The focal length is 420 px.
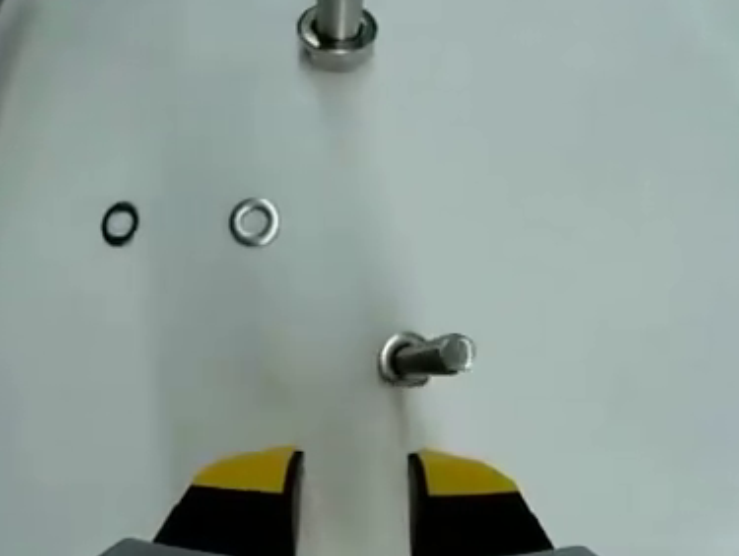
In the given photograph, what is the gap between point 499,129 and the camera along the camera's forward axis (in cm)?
17.5

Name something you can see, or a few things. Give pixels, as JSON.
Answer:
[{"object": "small bolt", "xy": [428, 359]}]

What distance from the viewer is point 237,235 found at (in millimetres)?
151

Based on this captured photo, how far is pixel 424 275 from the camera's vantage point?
0.510ft

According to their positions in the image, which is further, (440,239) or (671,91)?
(671,91)

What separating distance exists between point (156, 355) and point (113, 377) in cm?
2.1

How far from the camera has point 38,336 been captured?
132 mm

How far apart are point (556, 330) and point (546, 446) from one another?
4.7cm

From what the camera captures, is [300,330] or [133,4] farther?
[133,4]

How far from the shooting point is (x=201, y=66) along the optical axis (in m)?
0.168

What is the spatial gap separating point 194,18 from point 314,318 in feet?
0.553

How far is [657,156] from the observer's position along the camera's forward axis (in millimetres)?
187

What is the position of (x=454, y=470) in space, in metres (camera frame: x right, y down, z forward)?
(0.021, 0.046, 0.092)

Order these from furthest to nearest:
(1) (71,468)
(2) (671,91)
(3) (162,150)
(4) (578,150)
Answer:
(2) (671,91) → (4) (578,150) → (3) (162,150) → (1) (71,468)

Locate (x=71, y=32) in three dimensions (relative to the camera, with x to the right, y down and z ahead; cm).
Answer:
(-17.2, -14.6, 16.8)

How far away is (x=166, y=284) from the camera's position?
144 millimetres

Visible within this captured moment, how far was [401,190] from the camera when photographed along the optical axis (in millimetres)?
163

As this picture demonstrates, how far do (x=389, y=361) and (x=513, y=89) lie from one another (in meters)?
0.142
